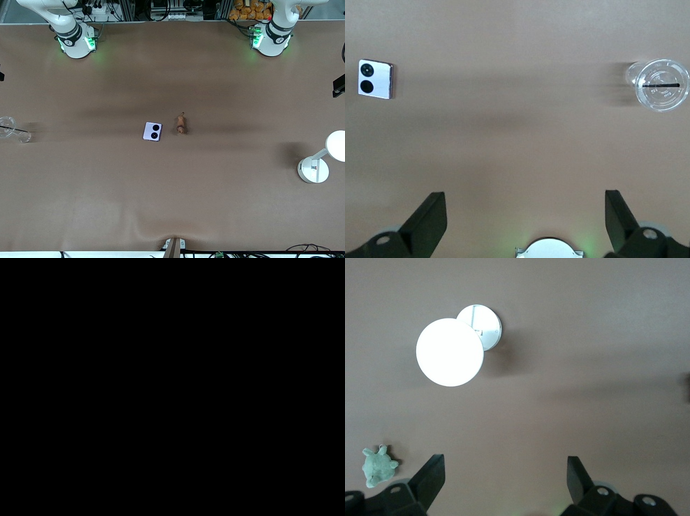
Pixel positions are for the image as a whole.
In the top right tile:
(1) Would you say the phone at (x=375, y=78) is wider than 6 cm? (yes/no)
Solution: Yes
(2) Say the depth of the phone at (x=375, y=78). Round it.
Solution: 0.63 m
